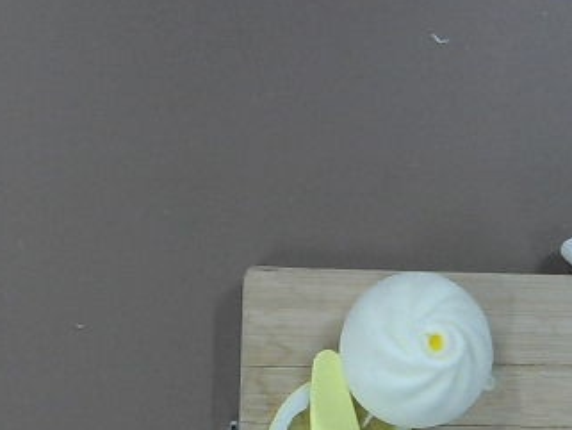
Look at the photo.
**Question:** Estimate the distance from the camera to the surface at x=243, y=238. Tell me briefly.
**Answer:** Its depth is about 34.4 centimetres.

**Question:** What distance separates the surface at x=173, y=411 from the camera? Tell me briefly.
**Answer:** Approximately 32.4 centimetres.

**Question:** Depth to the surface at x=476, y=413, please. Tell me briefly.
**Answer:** It's roughly 31.6 centimetres from the lens.

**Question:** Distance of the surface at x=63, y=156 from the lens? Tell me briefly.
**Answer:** That's 34.9 centimetres.

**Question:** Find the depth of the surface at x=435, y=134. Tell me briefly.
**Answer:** That's 36.0 centimetres.

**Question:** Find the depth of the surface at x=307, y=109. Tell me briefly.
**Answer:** Estimated at 36.0 centimetres.

